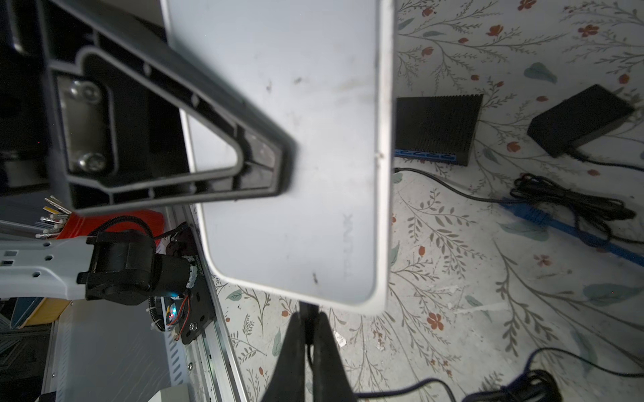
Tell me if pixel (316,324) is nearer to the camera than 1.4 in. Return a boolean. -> False
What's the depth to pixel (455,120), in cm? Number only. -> 24.1
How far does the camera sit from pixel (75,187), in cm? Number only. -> 7.9
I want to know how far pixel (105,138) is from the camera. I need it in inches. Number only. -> 3.1
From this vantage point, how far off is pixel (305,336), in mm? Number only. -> 85
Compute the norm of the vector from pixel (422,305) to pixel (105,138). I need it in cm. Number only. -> 26.3
